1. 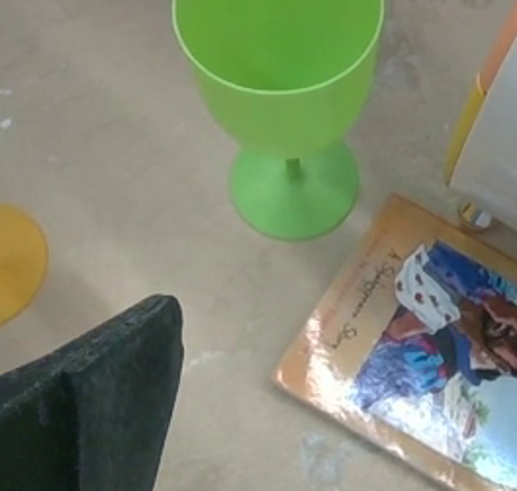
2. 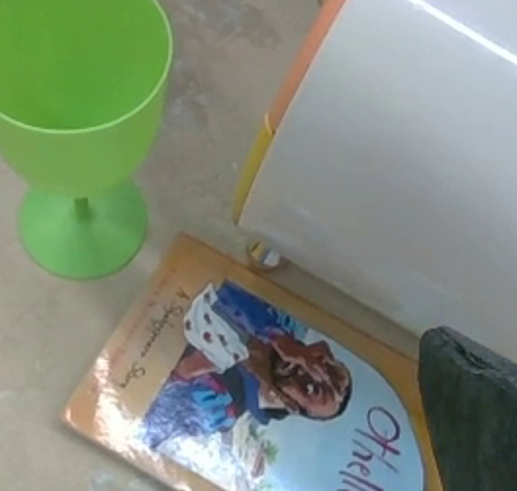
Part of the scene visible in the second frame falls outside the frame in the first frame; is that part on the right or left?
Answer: Right.
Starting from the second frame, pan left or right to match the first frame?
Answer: Left.
